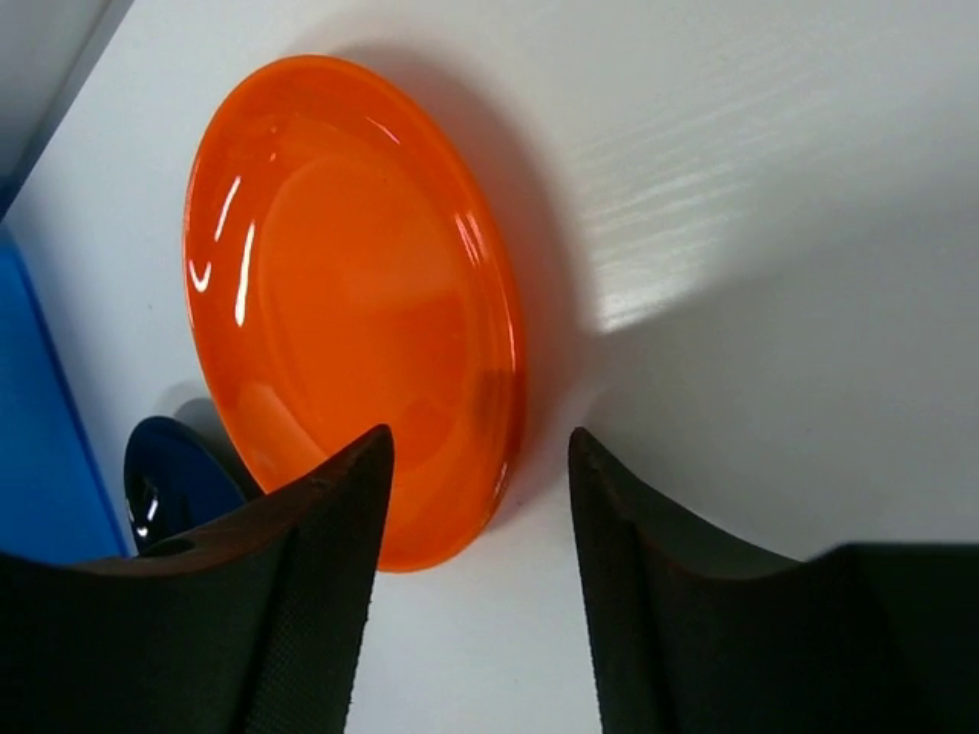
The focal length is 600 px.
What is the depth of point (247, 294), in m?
0.21
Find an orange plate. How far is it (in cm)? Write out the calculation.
Pixel: (352, 294)
Edges: (286, 59), (422, 566)
Size in pixels = √((422 − 286)² + (566 − 59)²) = 525 px
Real size ≈ 14.3 cm
Distance = focal length × real size ÷ size in pixels = 600 × 14.3 ÷ 525 = 16.3 cm
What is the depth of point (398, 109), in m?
0.14
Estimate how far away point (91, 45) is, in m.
0.27
